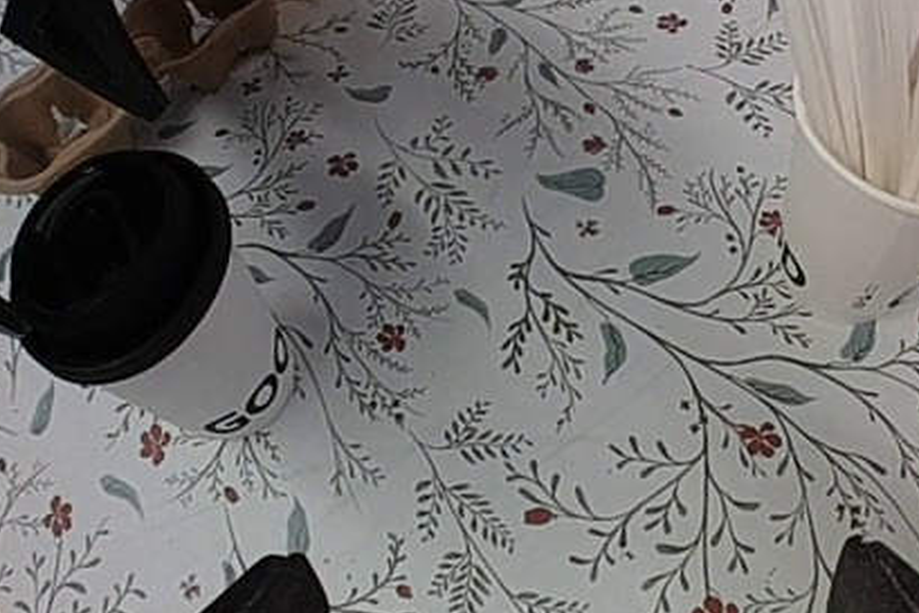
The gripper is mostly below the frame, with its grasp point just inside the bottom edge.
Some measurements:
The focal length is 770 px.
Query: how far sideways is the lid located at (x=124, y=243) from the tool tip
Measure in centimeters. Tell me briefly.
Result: Probably 14.5 cm left.
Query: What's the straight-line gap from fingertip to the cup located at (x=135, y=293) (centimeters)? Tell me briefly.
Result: Something like 17.4 cm.
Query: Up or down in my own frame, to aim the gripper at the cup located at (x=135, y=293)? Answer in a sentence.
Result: You'd move down.
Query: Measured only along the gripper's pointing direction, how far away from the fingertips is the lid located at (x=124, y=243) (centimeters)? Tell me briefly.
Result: Approximately 13.7 cm.
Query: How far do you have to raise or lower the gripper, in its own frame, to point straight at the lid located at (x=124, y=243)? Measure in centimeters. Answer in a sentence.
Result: Move the gripper 2.1 cm down.
